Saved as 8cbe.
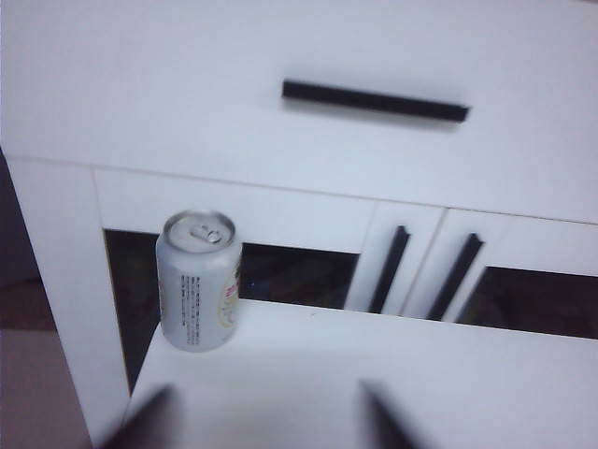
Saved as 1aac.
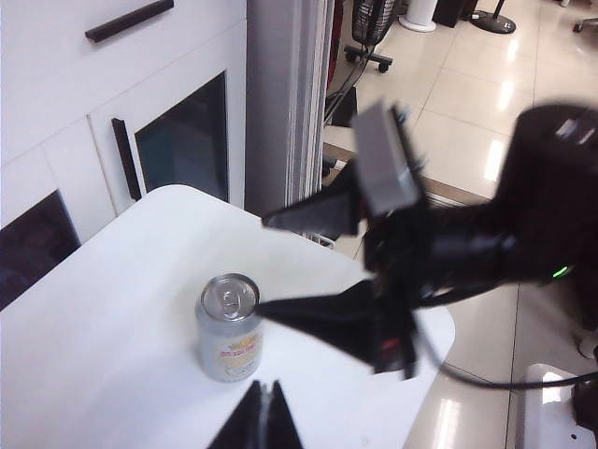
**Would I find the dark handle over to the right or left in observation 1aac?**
left

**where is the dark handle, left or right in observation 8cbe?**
right

